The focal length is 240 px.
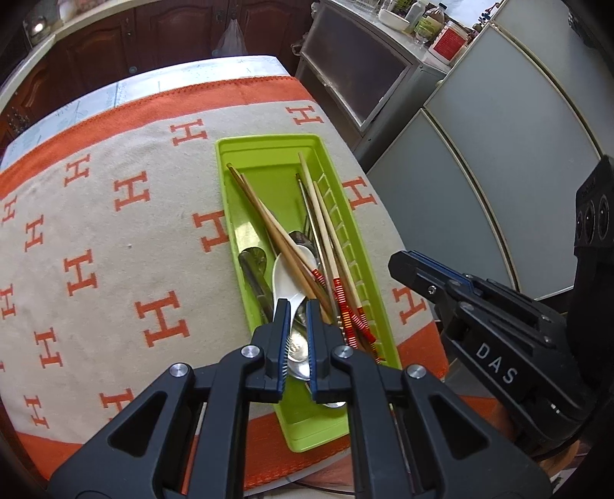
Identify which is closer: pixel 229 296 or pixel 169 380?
pixel 169 380

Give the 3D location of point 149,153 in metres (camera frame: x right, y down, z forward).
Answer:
(-0.189, -0.109, 0.237)

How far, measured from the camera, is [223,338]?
0.638ft

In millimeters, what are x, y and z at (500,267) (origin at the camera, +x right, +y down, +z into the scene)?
(463, 62, 397)

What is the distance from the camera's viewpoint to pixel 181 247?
0.213 m

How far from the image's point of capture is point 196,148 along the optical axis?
256mm

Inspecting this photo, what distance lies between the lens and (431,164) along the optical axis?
1.734 ft

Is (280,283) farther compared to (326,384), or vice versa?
(280,283)

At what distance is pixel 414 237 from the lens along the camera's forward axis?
651 millimetres

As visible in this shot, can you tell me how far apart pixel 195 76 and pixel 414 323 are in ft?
1.684

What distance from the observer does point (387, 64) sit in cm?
50.7

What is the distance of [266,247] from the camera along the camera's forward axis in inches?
9.27

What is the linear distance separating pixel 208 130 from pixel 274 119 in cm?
9.5

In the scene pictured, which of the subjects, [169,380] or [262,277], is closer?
[169,380]

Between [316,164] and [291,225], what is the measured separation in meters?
0.078

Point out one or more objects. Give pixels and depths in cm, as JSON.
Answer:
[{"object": "white spoon", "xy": [286, 280], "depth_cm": 21.3}, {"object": "beige cloth", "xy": [115, 230], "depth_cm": 19.6}, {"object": "green tray", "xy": [269, 154], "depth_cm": 25.3}]

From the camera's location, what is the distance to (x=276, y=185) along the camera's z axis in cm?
26.5

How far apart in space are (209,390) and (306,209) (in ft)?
0.713
